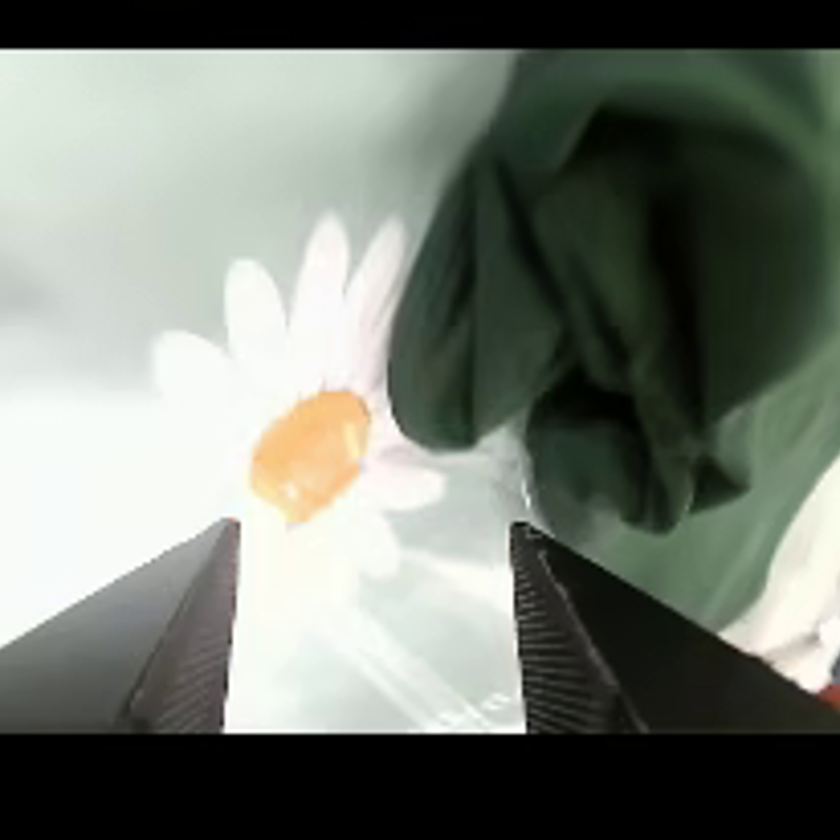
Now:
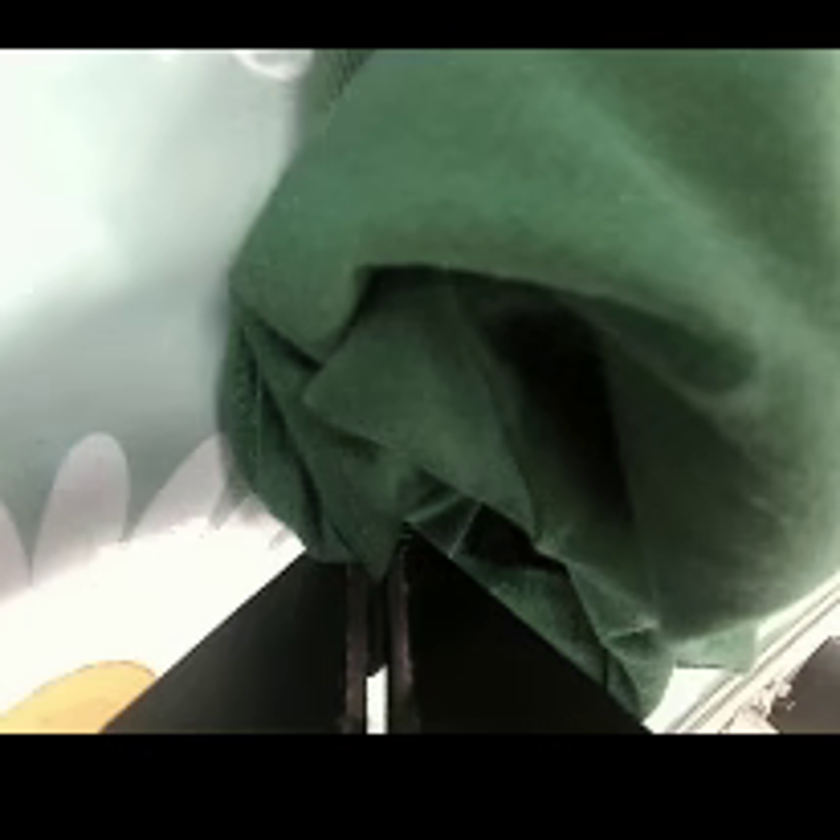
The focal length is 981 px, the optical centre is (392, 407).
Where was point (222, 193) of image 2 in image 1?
[479, 83]
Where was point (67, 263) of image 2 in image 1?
[403, 97]
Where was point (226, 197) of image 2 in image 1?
[480, 86]
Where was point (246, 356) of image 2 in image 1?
[470, 195]
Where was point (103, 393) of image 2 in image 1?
[395, 193]
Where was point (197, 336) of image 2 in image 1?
[445, 174]
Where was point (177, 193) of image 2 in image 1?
[459, 74]
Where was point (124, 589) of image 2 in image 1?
[365, 348]
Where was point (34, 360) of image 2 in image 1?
[373, 154]
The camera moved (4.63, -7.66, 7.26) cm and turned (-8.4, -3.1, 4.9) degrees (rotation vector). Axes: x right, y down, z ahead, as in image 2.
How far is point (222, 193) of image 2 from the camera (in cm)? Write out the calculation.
Same point in image 1: (479, 83)
Lens distortion: small
Corrected for the turn = (479, 83) rotated by (8.4, 3.1, -4.9) degrees = (504, -97)
Disparity in y = -97 - 193 = -290 px
Pixels from centre = -97 - 407 = -504 px
Depth = (focal length * move down - pixels from centre * move ahead) / disparity = (981 * (-7.66) - (-504) * 7.26) / (-290) = (-7514.46 - (-3659.04)) / (-290) = -3855.42 / (-290) = 13.3 cm
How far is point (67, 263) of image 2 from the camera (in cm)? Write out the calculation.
Same point in image 1: (403, 97)
Lens distortion: small
Corrected for the turn = (403, 97) rotated by (8.4, 3.1, -4.9) degrees = (424, -73)
Disparity in x = 424 - 67 = 357 px
Pixels from centre = 424 - 392 = 32 px
Depth = (focal length * move right - pixels from centre * move ahead) / disparity = (981 * 4.63 - 32 * 7.26) / 357 = (4542.03 - 232.32) / 357 = 4309.71 / 357 = 12.1 cm
